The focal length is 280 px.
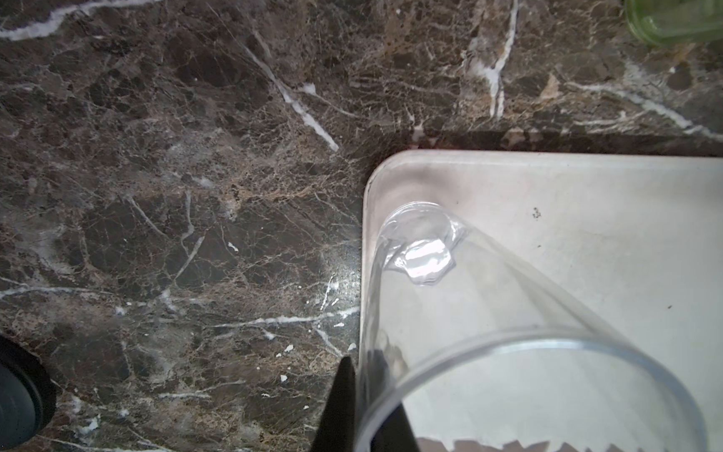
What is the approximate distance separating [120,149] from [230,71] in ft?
0.317

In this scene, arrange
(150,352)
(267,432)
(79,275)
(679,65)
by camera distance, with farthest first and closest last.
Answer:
(267,432)
(150,352)
(79,275)
(679,65)

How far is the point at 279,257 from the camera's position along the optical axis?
0.222m

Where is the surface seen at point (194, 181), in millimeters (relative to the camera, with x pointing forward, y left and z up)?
(204, 122, 31)

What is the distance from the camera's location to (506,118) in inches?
7.45

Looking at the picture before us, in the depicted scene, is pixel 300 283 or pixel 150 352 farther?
pixel 150 352

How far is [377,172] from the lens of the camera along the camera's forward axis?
0.615 ft

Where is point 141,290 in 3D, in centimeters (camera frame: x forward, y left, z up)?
(23.2, 17.9, -4.8)

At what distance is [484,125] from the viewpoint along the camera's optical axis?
0.626 ft

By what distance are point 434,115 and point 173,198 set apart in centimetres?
19.7

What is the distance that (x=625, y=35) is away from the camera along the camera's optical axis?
0.569ft

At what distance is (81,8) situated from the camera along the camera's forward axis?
6.72 inches

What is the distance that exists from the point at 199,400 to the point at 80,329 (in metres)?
0.115

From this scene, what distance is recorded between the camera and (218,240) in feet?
0.716

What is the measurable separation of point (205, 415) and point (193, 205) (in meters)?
0.191

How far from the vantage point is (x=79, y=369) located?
25.7cm

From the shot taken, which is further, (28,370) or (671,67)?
(28,370)

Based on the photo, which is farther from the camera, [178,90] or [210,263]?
[210,263]

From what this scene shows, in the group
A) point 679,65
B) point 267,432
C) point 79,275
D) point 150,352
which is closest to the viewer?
point 679,65

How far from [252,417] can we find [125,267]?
0.168 meters

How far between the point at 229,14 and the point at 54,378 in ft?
1.084

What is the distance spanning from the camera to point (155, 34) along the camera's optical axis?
0.575 ft

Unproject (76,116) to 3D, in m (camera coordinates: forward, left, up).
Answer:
(0.191, 0.197, 0.071)
